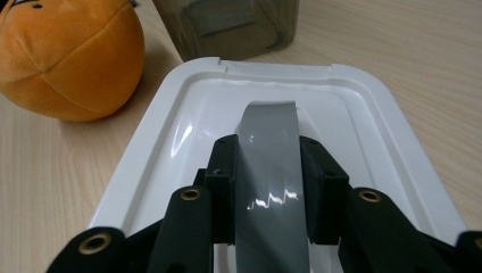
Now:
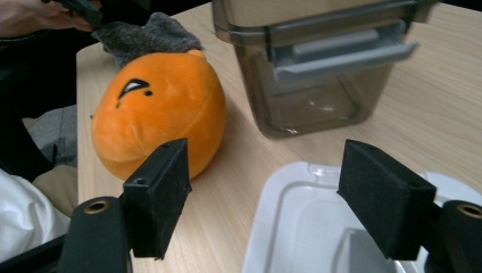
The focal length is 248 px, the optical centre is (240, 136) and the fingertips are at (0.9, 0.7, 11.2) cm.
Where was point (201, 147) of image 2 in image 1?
[109, 65]
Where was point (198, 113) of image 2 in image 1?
[100, 30]
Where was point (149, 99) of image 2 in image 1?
[38, 11]
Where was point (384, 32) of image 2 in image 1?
out of view
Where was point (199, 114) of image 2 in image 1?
[101, 31]
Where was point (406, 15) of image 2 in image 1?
out of view
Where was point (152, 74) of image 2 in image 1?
out of view
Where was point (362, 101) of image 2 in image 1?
[284, 29]
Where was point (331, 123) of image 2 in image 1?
[255, 52]
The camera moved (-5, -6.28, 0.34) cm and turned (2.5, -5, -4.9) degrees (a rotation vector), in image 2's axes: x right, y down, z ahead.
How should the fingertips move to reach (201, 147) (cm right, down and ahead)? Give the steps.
In image 1: (109, 65)
Lens distortion: small
With the camera's turn undone = (109, 65) rotated by (-2.5, 5, 4.9) degrees = (143, 70)
Parallax in y = 70 - 147 = -77 px
Pixels from centre = 70 - 136 = -66 px
Depth = (focal length · move down - pixels from centre · move ahead) / parallax = (248 · (-6.28) - (-66) · 0.34) / (-77) = (-1557.44 - (-22.44)) / (-77) = -1535 / (-77) = 19.9 cm
Right of the camera = (x - centre x) · depth / focal length = (201 - 240) · 19.9 / 248 = -3.1 cm
Down from the camera = (y - centre y) · depth / focal length = (147 - 136) · 19.9 / 248 = 0.9 cm
Offset = (right, down, depth) - fingertips = (-3.1, 0.9, 19.9) - (0.9, 0.7, 11.2) = (-4.0, 0.2, 8.7) cm
Between the fingers? no
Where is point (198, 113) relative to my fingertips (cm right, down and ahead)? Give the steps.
In image 1: (100, 30)
Lens distortion: small
With the camera's turn undone = (100, 30) rotated by (-2.5, 5, 4.9) degrees = (138, 37)
Parallax in y = 37 - 113 = -76 px
Pixels from centre = 37 - 136 = -99 px
Depth = (focal length · move down - pixels from centre · move ahead) / parallax = (248 · (-6.28) - (-99) · 0.34) / (-76) = (-1557.44 - (-33.66)) / (-76) = -1523.78 / (-76) = 20.0 cm
Right of the camera = (x - centre x) · depth / focal length = (198 - 240) · 20.0 / 248 = -3.4 cm
Down from the camera = (y - centre y) · depth / focal length = (113 - 136) · 20.0 / 248 = -1.9 cm
Offset = (right, down, depth) - fingertips = (-3.4, -1.9, 20.0) - (0.9, 0.7, 11.2) = (-4.3, -2.6, 8.8) cm
Between the fingers? no
